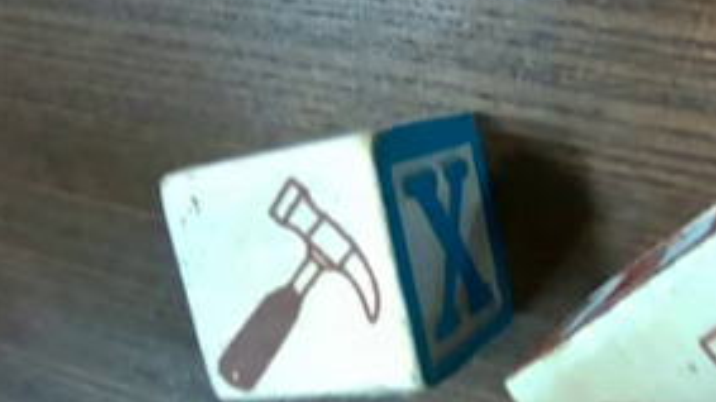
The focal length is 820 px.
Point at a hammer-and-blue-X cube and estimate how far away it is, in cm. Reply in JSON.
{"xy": [335, 228], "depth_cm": 8.8}
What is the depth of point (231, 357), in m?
0.098
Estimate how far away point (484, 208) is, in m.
0.109
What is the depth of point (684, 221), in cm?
10.3
